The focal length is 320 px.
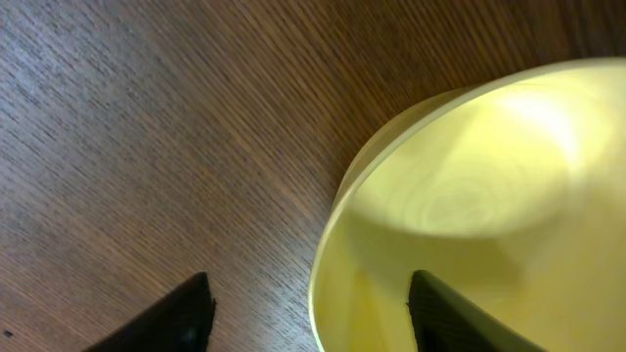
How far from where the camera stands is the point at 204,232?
0.435 ft

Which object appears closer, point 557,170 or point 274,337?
point 557,170

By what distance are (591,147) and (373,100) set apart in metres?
0.077

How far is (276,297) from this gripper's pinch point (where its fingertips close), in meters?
0.058

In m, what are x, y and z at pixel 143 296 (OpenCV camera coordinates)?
(-0.079, 0.056, 0.146)

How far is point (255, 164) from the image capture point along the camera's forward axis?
0.397 feet

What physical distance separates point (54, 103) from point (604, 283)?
8.28 inches

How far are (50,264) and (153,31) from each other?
0.114 metres

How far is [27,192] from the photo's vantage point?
0.125 metres

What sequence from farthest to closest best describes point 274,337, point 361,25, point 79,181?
point 274,337, point 79,181, point 361,25

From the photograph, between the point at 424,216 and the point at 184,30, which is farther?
the point at 424,216

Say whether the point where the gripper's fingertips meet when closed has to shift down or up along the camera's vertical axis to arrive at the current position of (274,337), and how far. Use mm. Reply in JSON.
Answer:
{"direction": "down", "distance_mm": 46}

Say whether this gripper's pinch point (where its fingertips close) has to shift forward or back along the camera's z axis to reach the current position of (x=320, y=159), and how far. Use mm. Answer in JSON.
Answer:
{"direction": "forward", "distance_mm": 25}

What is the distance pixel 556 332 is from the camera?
0.404 ft

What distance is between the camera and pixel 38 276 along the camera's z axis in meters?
0.142

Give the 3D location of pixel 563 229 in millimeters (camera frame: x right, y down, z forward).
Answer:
(100, 21, 126)

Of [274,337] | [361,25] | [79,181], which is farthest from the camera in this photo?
[274,337]

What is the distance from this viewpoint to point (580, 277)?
12.2 cm

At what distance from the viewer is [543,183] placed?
122 mm

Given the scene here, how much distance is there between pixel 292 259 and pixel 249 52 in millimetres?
85

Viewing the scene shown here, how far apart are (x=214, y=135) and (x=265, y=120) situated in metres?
0.020

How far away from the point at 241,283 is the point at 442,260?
8.9 cm

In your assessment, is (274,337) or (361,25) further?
(274,337)

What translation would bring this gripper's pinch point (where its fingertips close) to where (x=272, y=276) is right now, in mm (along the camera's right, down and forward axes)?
(-18, 11, 46)

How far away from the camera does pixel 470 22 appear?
102mm

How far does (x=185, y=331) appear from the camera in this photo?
77mm

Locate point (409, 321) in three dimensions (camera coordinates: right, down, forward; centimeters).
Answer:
(4.0, 6.1, 13.4)
